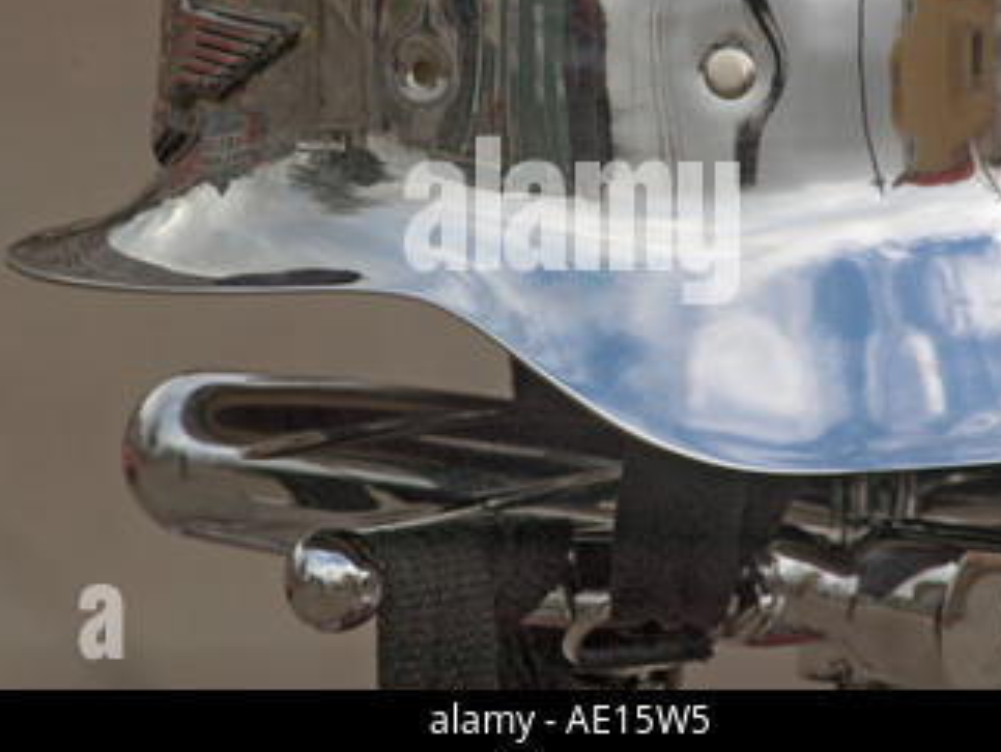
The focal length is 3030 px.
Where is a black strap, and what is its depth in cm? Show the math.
Location: (464, 601)
Edges: (380, 675), (564, 523)
Span in the image = √((564 - 380)² + (675 - 523)²) = 239 px
Real span ≈ 4.6 cm
Distance from the camera = focal length · real span / span in the image = 3030 · 4.6 / 239 = 58.3 cm
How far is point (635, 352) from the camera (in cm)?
56.7
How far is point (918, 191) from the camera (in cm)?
57.8
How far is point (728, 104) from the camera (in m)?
0.576
